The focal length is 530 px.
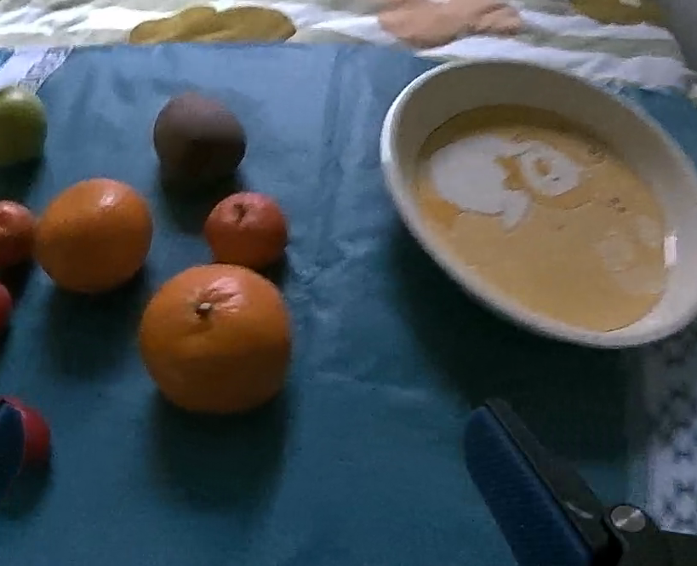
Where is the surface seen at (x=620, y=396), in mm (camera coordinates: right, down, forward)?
(134, 54, 224)

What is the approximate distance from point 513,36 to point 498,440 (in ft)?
2.55

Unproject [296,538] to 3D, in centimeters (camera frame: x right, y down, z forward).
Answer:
(-1.6, 9.7, 18.2)

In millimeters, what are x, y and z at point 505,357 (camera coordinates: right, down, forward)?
(73, 34, 231)

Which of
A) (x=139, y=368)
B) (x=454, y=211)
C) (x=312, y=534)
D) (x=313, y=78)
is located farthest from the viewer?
(x=313, y=78)

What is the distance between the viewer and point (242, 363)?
181 mm

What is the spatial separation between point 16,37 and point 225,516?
0.90 metres

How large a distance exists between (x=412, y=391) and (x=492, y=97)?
197mm

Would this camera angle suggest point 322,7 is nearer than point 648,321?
No

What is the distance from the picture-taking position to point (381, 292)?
0.24 m

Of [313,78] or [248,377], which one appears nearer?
[248,377]

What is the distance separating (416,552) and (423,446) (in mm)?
44

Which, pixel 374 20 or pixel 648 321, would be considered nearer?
pixel 648 321

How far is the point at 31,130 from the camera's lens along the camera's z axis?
25.9 centimetres

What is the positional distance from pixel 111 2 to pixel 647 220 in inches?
34.67

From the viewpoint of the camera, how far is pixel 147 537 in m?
0.18

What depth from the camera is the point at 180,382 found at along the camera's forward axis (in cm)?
18.1

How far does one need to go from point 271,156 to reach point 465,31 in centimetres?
57.1

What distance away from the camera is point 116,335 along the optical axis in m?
0.22

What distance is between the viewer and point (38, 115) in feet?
0.86

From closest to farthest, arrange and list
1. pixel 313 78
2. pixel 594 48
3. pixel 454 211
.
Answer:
pixel 454 211 → pixel 313 78 → pixel 594 48

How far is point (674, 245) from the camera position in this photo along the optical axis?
0.853 feet

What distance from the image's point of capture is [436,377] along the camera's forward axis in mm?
223
